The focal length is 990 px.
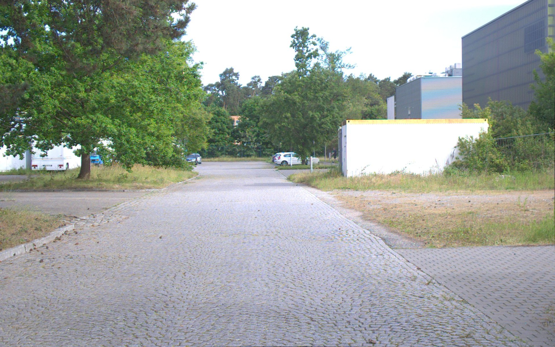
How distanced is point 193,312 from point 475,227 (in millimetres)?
11063

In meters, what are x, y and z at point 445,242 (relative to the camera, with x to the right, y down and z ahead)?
(2.83, 1.20, 16.46)

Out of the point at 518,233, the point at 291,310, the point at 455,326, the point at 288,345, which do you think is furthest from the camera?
the point at 518,233

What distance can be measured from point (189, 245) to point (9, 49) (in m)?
27.1

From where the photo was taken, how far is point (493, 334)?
829 cm

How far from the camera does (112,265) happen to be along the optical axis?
44.5 feet

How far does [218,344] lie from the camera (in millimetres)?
7888

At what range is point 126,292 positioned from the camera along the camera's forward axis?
1079 cm

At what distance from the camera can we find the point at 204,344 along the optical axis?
25.8 feet

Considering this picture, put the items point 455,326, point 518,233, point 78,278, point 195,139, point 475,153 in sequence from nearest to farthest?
point 455,326 → point 78,278 → point 518,233 → point 475,153 → point 195,139

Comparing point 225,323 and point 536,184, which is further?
point 536,184

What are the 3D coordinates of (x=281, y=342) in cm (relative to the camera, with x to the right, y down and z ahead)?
(5, 138, 799)

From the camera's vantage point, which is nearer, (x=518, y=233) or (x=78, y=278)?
(x=78, y=278)

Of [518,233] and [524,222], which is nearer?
[518,233]

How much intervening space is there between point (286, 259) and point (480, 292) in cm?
377

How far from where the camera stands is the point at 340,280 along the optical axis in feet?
38.2

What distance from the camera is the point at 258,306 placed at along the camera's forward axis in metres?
9.75

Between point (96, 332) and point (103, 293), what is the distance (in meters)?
2.30

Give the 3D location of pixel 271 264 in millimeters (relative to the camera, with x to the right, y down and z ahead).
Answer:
(-51, 1254, 13263)

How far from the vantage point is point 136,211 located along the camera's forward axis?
26.0m

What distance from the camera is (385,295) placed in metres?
10.4

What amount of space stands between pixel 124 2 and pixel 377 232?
7.00m

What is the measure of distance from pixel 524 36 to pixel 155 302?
187ft
